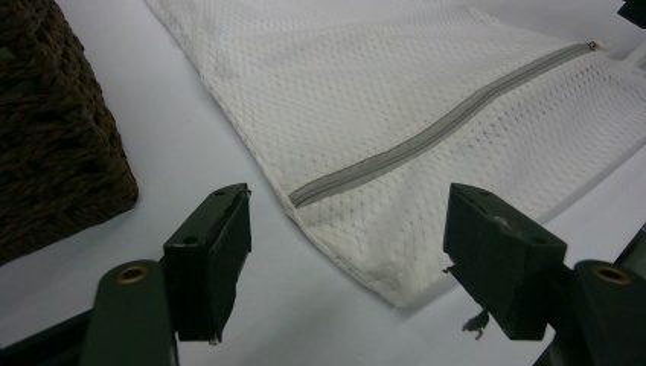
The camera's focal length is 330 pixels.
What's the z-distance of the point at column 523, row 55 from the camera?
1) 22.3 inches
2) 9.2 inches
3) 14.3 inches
2)
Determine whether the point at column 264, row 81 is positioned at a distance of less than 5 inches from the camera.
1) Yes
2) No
2)
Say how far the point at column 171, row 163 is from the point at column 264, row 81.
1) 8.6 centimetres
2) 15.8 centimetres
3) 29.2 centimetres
1)
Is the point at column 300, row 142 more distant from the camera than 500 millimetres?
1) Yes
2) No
2)
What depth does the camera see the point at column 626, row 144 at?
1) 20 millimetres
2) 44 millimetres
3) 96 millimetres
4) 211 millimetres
4)
